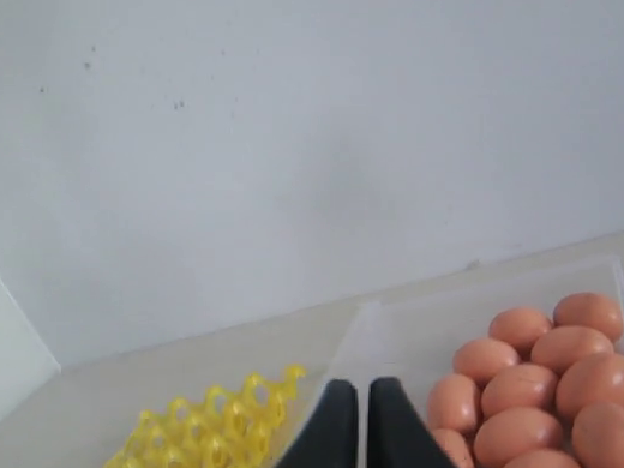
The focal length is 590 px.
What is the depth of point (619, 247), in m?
0.622
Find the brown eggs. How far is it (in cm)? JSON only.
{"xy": [525, 413], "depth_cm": 39.6}
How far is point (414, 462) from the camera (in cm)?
8.5
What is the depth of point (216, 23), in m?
0.679
